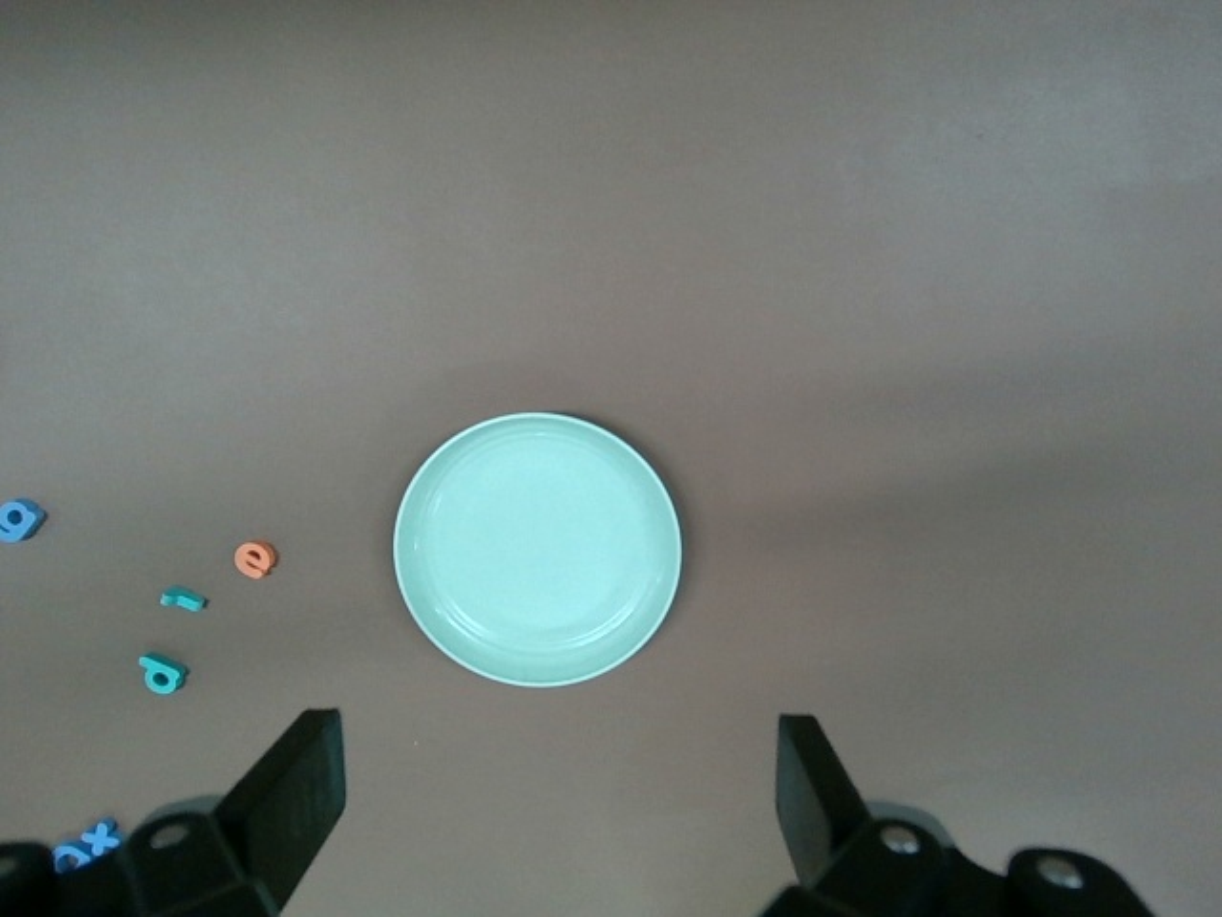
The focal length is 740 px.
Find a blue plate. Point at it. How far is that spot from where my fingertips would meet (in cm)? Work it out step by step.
Where the fingertips would meet: at (567, 730), depth ≈ 16.4 cm
Blue plate: at (537, 530), depth ≈ 52.8 cm
Ahead = object depth - fingertip depth = 52.8 - 16.4 = 36.4 cm
Right of the fingertips ≈ -4.5 cm
Down from the fingertips ≈ -1.1 cm
Total distance = sqrt(ahead^2 + right^2 + down^2) = sqrt(36.4^2 + (-4.5)^2 + (-1.1)^2) = 36.7 cm
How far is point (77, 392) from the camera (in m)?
0.512
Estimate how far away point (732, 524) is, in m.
0.531
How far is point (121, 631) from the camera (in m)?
0.550
